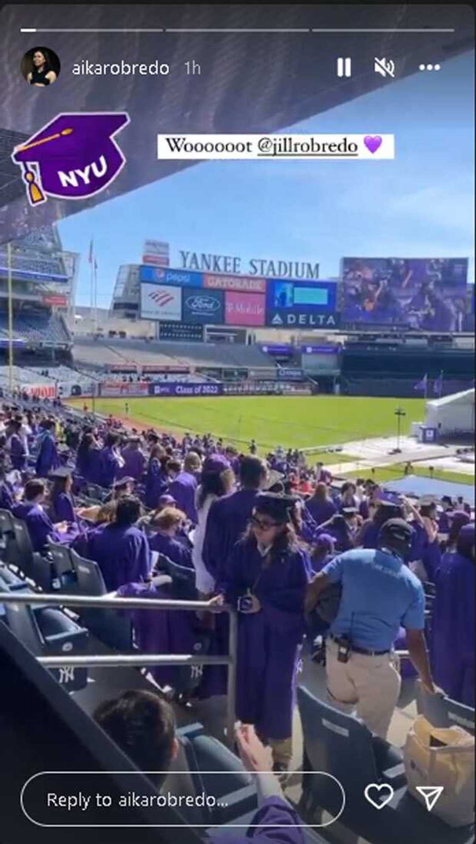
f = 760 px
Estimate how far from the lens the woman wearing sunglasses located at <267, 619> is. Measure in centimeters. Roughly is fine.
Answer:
475 cm
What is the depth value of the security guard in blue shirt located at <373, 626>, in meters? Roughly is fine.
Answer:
4.59 m
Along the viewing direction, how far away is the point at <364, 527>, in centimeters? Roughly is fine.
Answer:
456 cm
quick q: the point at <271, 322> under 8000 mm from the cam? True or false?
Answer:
true
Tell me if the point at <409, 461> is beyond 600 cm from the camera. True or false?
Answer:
false
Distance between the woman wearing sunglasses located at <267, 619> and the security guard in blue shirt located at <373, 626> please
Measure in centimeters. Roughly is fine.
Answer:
65 cm
